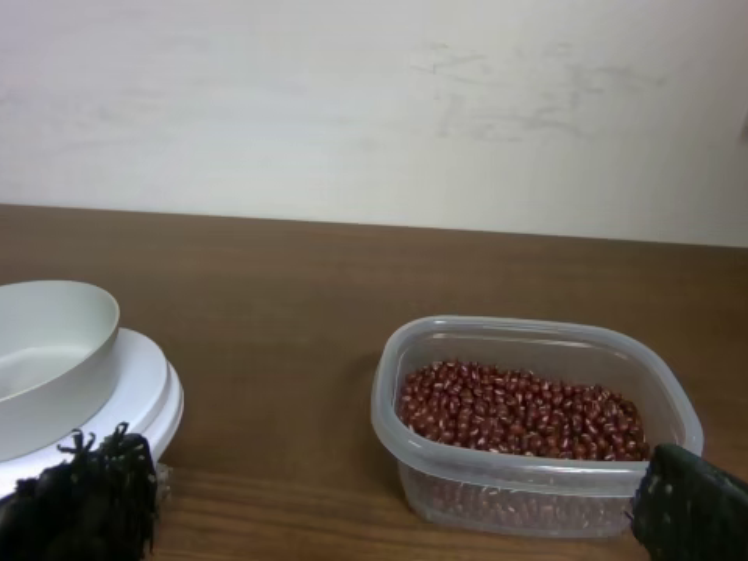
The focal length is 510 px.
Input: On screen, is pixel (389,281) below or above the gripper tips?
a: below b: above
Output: b
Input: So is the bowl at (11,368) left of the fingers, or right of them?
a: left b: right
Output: a
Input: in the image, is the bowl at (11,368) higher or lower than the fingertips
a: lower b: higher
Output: b
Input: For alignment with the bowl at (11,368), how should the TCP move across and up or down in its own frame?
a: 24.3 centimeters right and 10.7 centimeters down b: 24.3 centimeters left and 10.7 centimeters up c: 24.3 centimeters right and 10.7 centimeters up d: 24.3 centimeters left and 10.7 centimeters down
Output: d
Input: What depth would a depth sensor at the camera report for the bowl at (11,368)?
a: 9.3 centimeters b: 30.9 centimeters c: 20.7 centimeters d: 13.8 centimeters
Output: b
